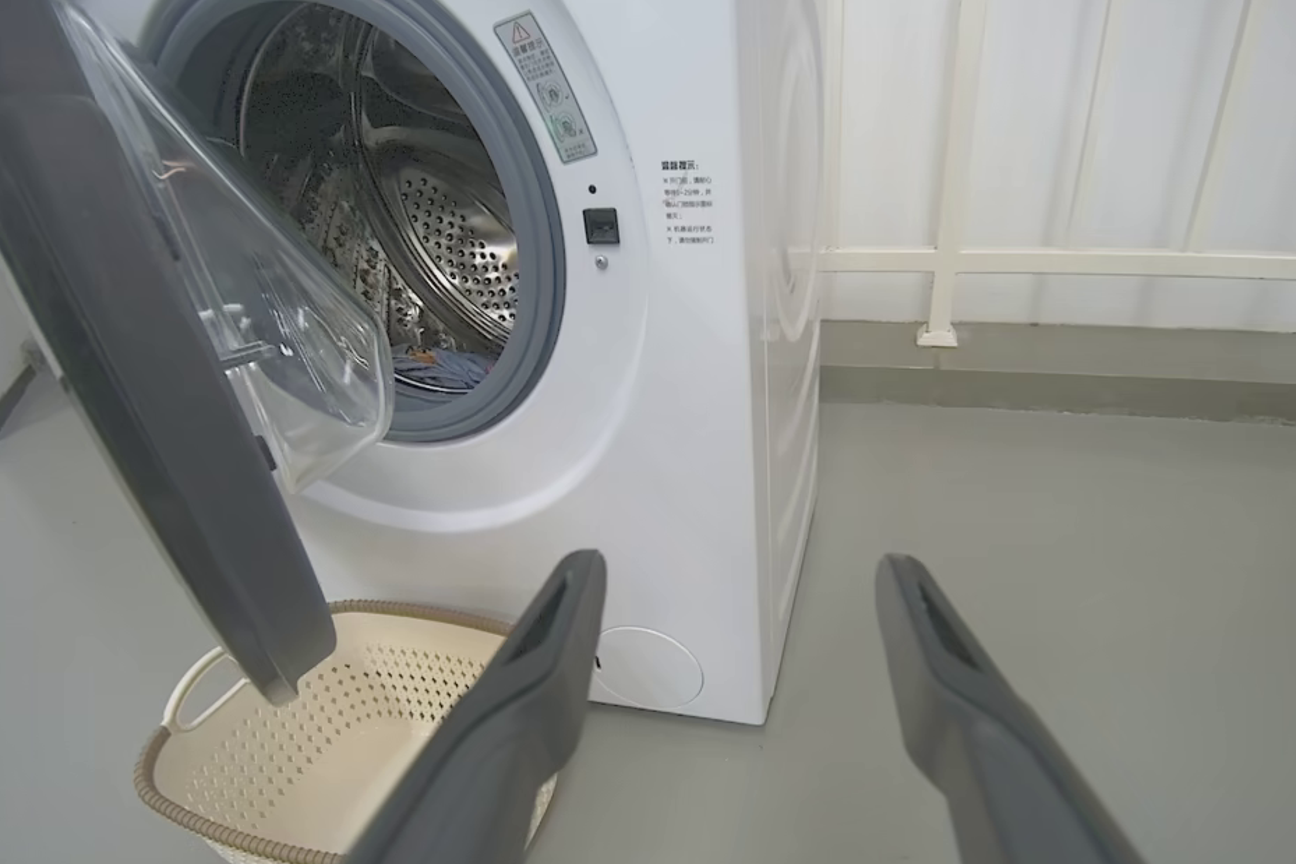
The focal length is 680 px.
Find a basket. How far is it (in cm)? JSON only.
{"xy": [303, 754], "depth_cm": 58.6}
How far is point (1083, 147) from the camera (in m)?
1.00
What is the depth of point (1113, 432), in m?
1.01
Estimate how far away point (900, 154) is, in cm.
105.1
